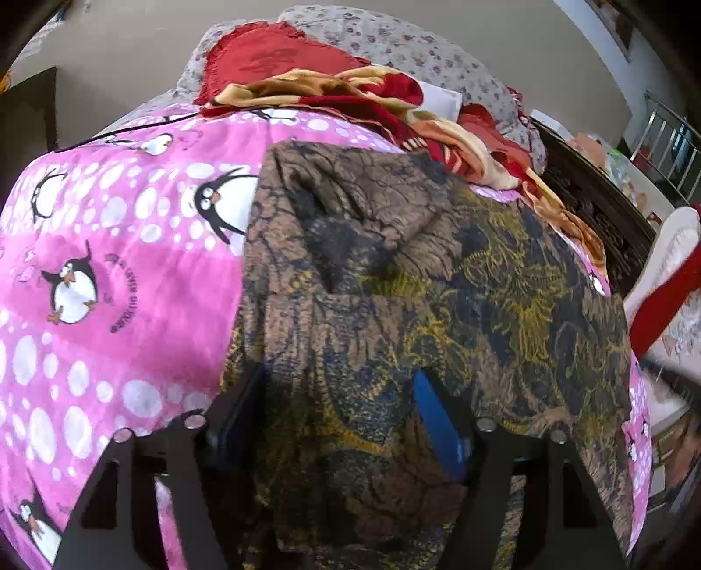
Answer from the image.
**Would you say the pink penguin bedspread at (109,272) sits under 30 centimeters away from the camera? Reply YES or NO.**
YES

**What's the distance to the brown patterned garment at (394,285) from the camera position, in cm? No need to be exact.**
14 centimeters

**Compute the norm of the vector from the pink penguin bedspread at (109,272) to the point at (210,384). Give it in cm. No need to be exact.**
9 centimeters

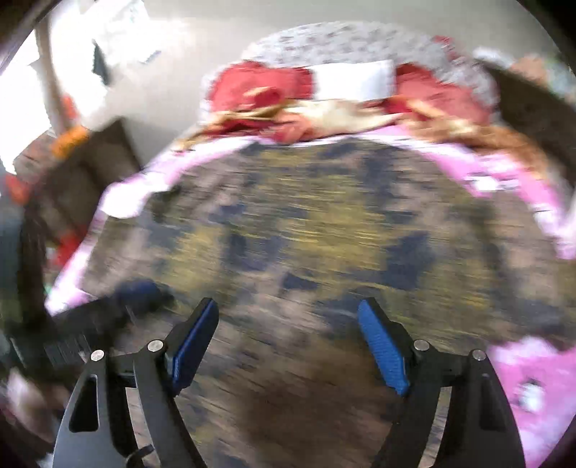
**Would you say the point at (407,130) sits under 75 centimeters away from the camera? Reply YES or NO.**
YES

**What's the distance to the garment at (324,223) from the camera position, in cm? No need to be exact.**
21 centimeters

**Compute the norm of the vector from the garment at (324,223) to the point at (162,73). Give it in cm. No need to be exact.**
153 centimeters

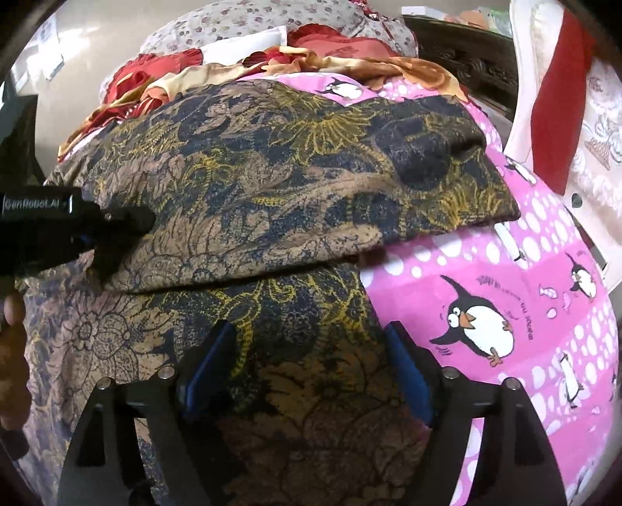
**Would you say the point at (453,299) sits under 20 centimeters away from the camera? Reply YES or NO.**
YES

**What's the distance to the pink penguin-print sheet at (505,296) from the camera position, in cm? No need to be exact.**
11 centimeters

**Compute the norm of the vector from the point at (180,157) to the pink penguin-print sheet at (505,296). Give it in cm. No need to be exact.**
26 centimeters

